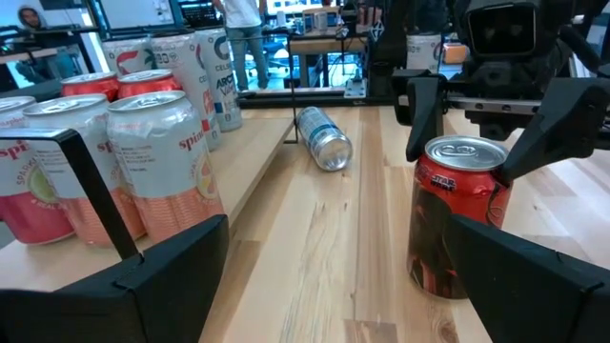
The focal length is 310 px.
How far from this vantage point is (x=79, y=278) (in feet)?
0.823

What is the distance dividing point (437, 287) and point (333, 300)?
3.52 inches

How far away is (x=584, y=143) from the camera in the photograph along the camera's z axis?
0.613 feet

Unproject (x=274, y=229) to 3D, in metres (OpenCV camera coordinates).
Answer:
(-0.039, 0.063, 0.366)

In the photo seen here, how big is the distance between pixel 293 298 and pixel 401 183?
0.235m

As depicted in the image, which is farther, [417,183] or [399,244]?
[399,244]

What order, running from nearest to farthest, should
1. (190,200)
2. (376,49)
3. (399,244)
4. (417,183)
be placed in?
1. (417,183)
2. (190,200)
3. (399,244)
4. (376,49)

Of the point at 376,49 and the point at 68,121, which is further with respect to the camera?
the point at 376,49

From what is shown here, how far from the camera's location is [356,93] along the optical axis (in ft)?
2.408

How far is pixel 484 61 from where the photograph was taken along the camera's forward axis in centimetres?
24.0

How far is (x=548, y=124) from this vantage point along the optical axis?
180 mm

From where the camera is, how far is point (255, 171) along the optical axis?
1.279 feet

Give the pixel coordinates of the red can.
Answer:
(436, 205)

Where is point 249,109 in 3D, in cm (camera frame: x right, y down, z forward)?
(-14.5, -16.5, 76.5)

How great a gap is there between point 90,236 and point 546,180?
0.536 m

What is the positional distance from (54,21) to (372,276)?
3738mm

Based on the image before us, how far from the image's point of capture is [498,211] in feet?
0.675

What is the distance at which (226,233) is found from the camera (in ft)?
0.343
